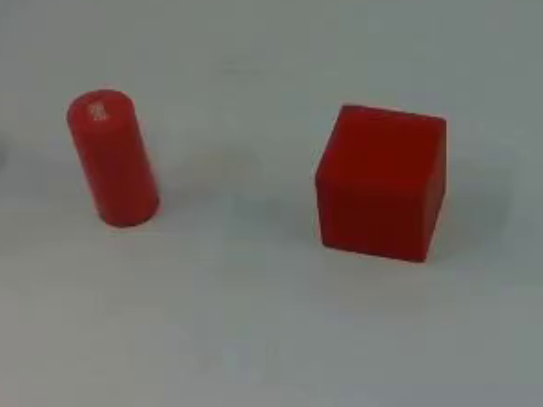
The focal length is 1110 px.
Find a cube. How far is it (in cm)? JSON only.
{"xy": [383, 163], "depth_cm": 47.9}
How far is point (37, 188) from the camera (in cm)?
54.0
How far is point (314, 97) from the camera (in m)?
0.581
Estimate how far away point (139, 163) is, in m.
0.503
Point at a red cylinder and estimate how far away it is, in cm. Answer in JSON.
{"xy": [104, 126], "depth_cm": 48.0}
